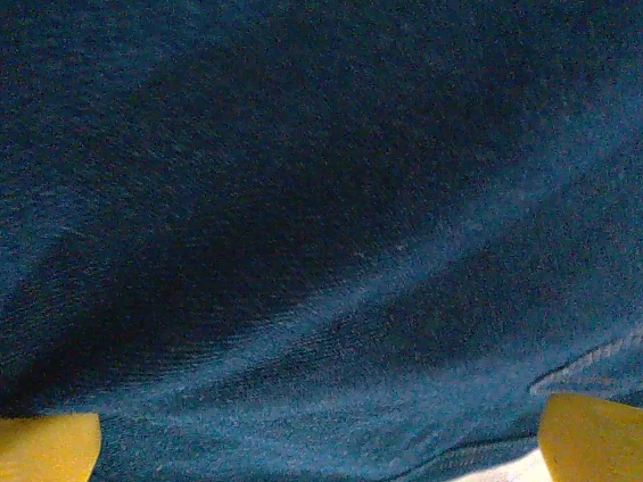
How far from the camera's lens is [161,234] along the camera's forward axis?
3.19 inches

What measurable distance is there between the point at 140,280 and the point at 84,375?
2.2 centimetres

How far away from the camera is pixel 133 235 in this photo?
0.08m

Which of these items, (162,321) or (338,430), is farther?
(338,430)

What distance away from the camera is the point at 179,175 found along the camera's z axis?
0.252ft

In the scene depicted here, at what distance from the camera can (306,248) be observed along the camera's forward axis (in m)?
0.09

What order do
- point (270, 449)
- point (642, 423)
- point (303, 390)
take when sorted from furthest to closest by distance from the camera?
point (270, 449) > point (303, 390) > point (642, 423)

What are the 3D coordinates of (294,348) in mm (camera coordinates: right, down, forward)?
(-6, 25, 104)

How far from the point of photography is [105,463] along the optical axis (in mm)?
110

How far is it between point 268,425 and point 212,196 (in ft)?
0.24

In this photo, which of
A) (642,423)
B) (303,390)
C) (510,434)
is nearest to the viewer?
(642,423)

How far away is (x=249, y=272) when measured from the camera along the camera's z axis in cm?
8.8

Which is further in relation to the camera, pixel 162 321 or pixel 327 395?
pixel 327 395

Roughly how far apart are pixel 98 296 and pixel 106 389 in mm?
20

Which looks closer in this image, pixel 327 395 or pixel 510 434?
pixel 327 395

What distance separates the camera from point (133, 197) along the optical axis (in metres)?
0.08

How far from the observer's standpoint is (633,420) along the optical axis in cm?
7.8

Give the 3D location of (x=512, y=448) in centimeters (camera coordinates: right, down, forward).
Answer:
(9.6, 10.4, 22.2)

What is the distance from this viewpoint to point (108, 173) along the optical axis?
0.238 ft

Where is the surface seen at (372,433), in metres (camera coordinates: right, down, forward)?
(0.018, 0.069, 0.157)

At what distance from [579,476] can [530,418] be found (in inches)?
5.61

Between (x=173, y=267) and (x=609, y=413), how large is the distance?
0.08 meters

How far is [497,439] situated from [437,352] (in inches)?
4.71
